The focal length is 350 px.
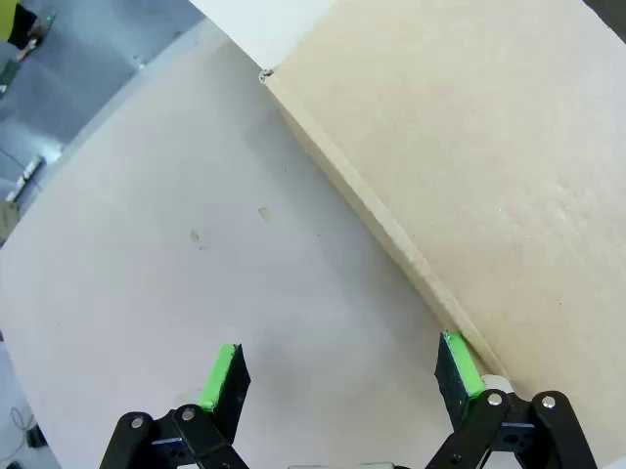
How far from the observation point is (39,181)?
4.565 feet

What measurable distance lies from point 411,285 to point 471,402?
141 millimetres

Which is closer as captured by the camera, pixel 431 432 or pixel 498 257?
pixel 498 257

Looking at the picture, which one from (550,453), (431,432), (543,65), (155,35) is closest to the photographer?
(550,453)

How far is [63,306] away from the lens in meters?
0.29

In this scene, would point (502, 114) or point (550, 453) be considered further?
point (502, 114)

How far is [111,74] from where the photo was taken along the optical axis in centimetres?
136.2

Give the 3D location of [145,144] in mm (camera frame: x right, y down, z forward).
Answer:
(-151, -86, 288)

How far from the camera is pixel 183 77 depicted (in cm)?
29.0

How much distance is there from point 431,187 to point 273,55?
0.11 m

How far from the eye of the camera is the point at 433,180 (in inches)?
4.93

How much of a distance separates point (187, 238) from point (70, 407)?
0.749 ft

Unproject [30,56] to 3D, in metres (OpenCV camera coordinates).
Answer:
(-1.568, -1.022, 1.323)

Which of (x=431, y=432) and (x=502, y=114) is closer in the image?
(x=502, y=114)

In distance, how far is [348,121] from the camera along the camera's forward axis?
0.14 metres

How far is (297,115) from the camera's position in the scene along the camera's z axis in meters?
0.15

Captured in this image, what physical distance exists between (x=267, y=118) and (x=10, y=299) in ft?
1.21

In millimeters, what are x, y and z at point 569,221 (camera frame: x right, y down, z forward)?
(89, -6, 101)

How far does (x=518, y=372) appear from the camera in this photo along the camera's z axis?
0.12 metres

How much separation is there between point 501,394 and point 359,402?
0.16 meters

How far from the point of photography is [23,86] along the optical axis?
4.420ft

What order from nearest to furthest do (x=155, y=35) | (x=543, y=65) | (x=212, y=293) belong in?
(x=543, y=65) < (x=212, y=293) < (x=155, y=35)

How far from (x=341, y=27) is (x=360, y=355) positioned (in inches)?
7.75
